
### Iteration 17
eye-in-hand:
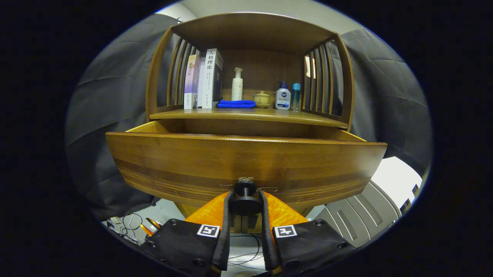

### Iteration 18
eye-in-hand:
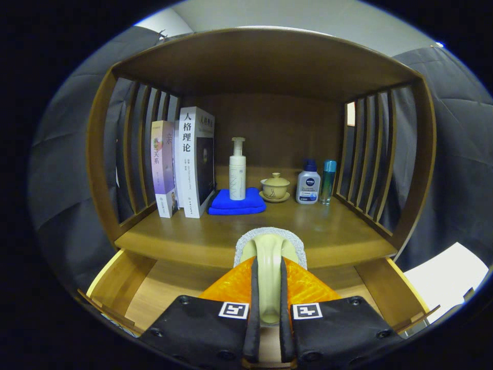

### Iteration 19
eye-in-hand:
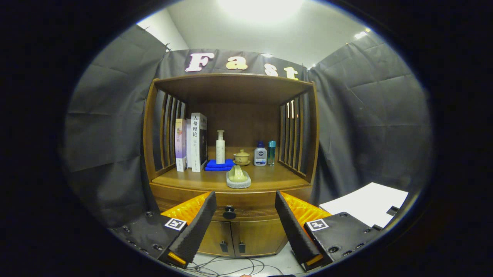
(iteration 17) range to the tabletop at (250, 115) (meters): 0.26
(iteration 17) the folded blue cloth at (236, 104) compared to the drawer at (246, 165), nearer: drawer
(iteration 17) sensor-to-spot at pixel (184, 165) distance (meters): 0.14
